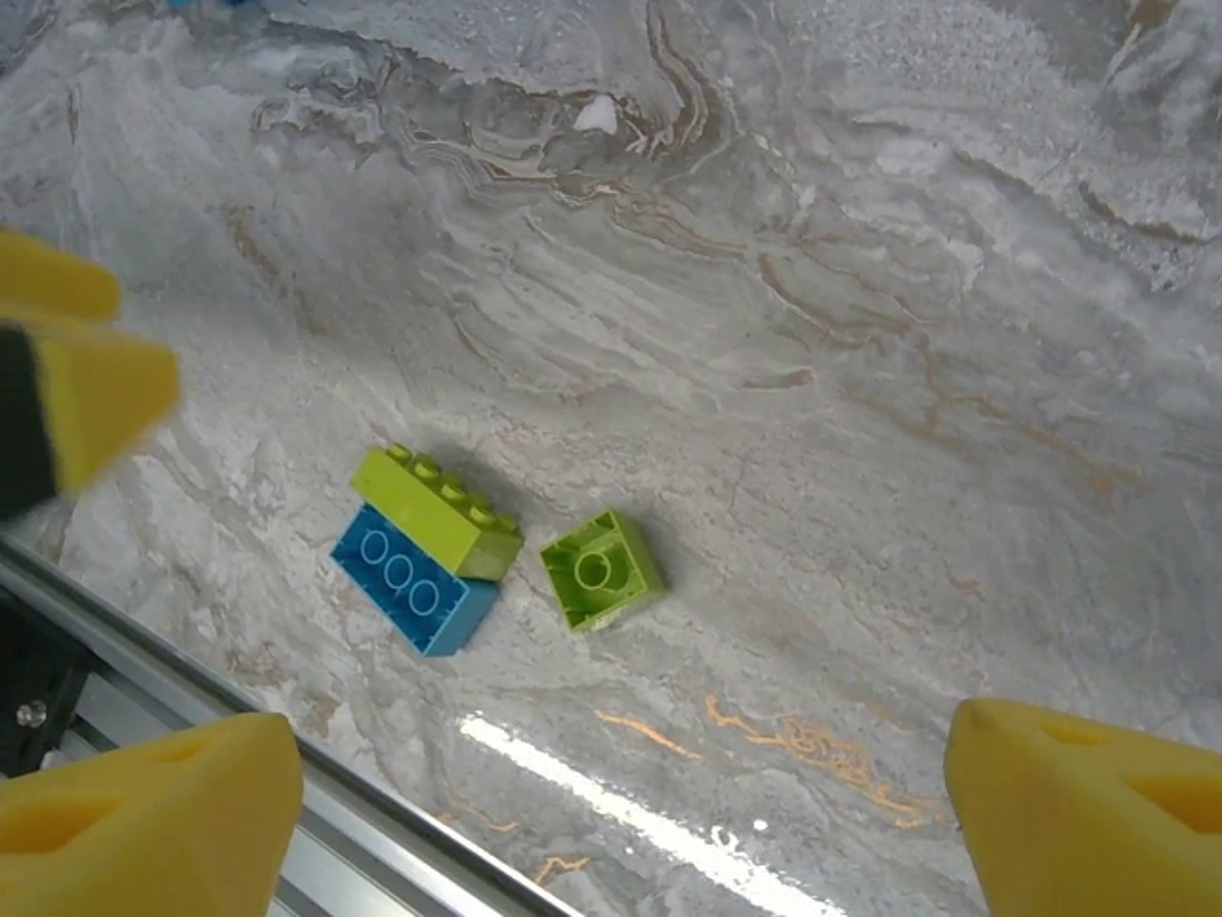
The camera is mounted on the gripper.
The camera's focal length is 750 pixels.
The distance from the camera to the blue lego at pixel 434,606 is twenty-eight centimetres.
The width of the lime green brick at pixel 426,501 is three centimetres.
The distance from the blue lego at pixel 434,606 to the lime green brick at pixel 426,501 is four centimetres.
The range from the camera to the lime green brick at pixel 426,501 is twenty-eight centimetres.
